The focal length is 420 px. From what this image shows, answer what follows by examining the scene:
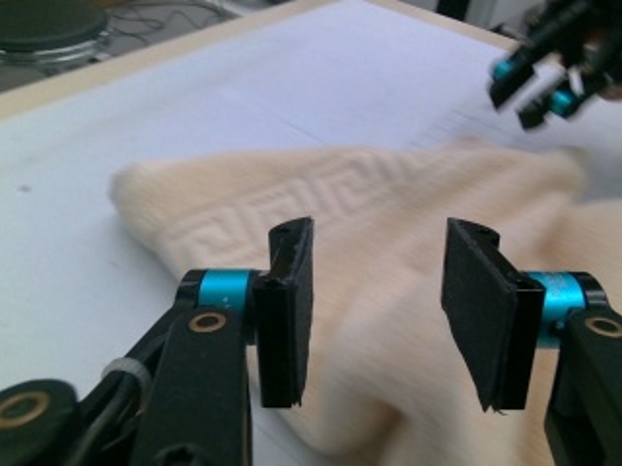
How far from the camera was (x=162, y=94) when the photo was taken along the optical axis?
0.395 meters

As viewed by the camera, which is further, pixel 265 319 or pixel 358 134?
pixel 358 134

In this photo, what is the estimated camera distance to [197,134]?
13.90 inches

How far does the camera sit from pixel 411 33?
54.3cm

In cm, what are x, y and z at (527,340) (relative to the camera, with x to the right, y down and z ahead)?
(3.9, 1.9, 7.2)

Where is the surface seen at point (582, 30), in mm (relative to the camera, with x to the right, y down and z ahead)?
(188, -141, 279)

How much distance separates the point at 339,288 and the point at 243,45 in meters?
0.364

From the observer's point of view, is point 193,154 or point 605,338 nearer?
point 605,338

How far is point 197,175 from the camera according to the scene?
262 mm

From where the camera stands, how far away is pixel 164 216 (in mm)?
248

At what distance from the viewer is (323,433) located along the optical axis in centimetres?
17.7

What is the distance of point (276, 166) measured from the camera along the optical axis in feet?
0.900

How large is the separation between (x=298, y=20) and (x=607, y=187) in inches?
16.17

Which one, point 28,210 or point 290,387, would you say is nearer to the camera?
point 290,387

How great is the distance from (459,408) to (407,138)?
268 millimetres

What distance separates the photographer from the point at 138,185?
253mm

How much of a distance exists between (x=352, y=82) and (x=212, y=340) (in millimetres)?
414
